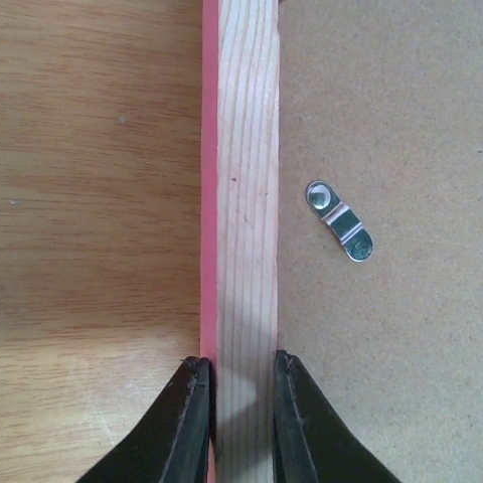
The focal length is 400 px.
Input: Please estimate the real-world length of the small metal clip, taking its longest visible dimension. (Unit: cm) Answer in JSON.
Output: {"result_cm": 3.0}
